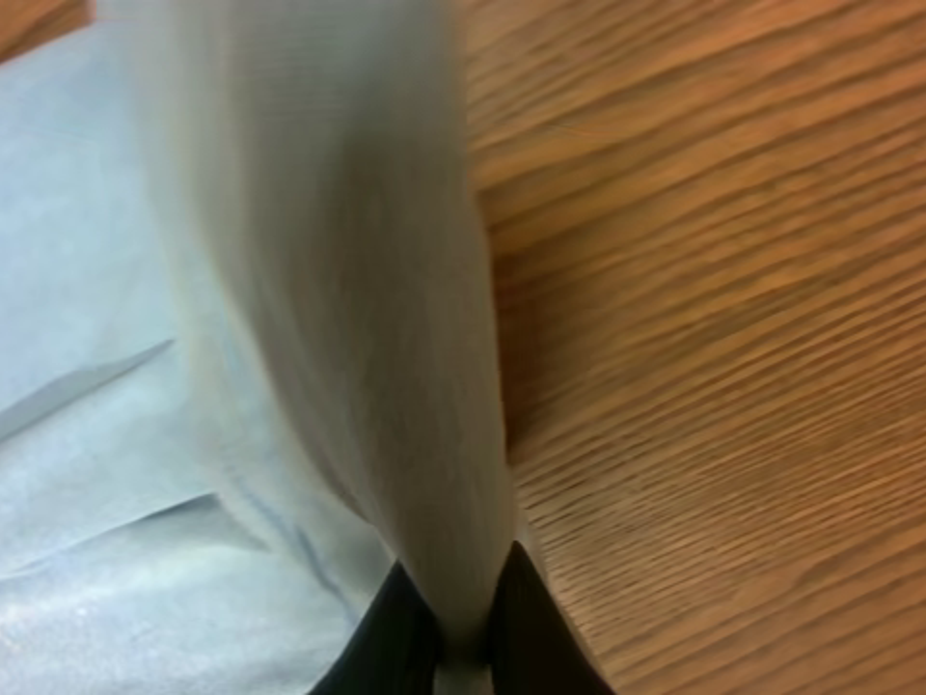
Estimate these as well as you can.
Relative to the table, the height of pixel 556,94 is 0 millimeters.
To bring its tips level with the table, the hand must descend 90 millimeters.
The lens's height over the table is 171 millimeters.
